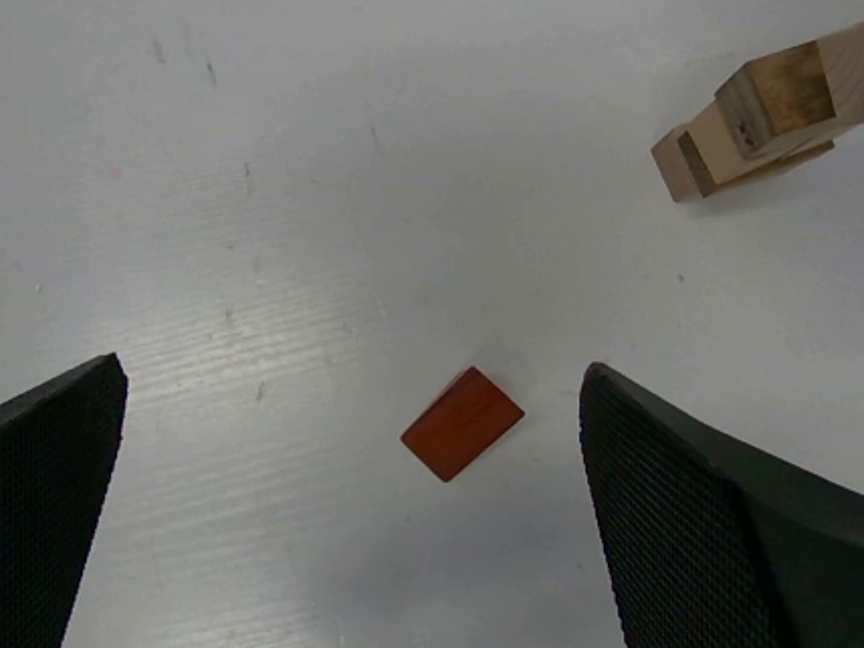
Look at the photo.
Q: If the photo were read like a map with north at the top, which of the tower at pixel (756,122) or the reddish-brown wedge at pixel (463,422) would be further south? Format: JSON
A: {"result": "the reddish-brown wedge"}
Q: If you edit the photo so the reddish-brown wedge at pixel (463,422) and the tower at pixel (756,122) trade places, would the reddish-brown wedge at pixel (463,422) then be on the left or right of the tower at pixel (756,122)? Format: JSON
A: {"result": "right"}
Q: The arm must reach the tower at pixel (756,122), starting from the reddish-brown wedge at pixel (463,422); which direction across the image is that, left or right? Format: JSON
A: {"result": "right"}
